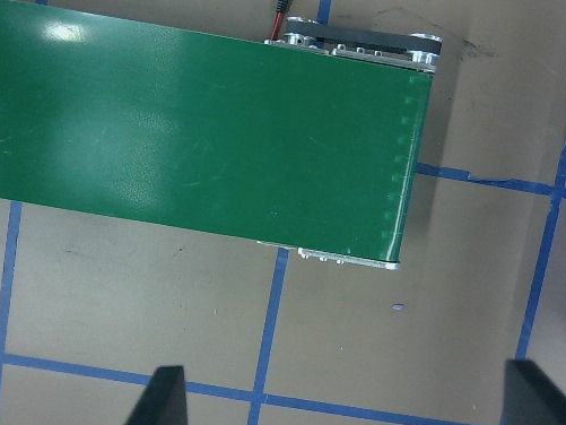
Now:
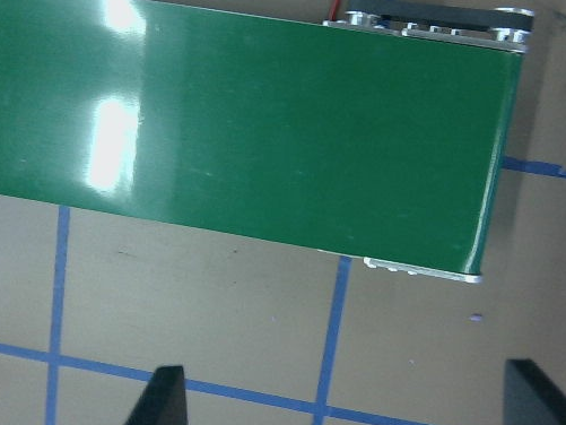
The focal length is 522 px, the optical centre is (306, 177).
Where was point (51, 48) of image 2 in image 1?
[13, 54]
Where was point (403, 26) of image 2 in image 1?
[334, 47]
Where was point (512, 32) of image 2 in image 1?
[424, 54]
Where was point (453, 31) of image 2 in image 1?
[375, 52]
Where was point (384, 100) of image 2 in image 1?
[317, 109]
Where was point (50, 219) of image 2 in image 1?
[0, 220]
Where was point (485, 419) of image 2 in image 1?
[405, 400]
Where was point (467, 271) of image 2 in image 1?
[387, 259]
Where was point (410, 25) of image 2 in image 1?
[339, 46]
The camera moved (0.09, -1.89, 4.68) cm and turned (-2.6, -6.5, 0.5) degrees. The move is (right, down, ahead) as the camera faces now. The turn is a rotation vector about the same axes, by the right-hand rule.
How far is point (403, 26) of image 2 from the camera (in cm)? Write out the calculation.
Match in image 1: (334, 47)
Lens distortion: small
Corrected for the turn = (334, 47) rotated by (2.6, 6.5, -0.5) degrees = (393, 19)
Disparity in x = 393 - 403 = -10 px
Pixels from centre = 393 - 306 = 87 px
Depth = (focal length · move right - pixels from centre · move ahead) / disparity = (522 · 0.09 - 87 · 4.68) / (-10) = (46.98 - 407.16) / (-10) = -360.18 / (-10) = 36.0 cm
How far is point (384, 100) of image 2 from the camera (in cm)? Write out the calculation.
Match in image 1: (317, 109)
Lens distortion: small
Corrected for the turn = (317, 109) rotated by (2.6, 6.5, -0.5) degrees = (376, 84)
Disparity in y = 84 - 100 = -16 px
Pixels from centre = 84 - 177 = -93 px
Depth = (focal length · move down - pixels from centre · move ahead) / disparity = (522 · (-1.89) - (-93) · 4.68) / (-16) = (-986.58 - (-435.24)) / (-16) = -551.34 / (-16) = 34.5 cm
